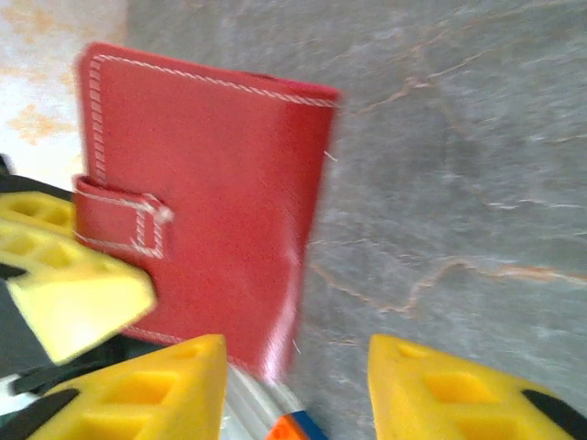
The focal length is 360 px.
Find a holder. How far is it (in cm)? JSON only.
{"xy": [202, 211], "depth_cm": 10.8}
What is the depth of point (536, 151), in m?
0.147
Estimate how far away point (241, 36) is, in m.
0.287
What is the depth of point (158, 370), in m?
0.071
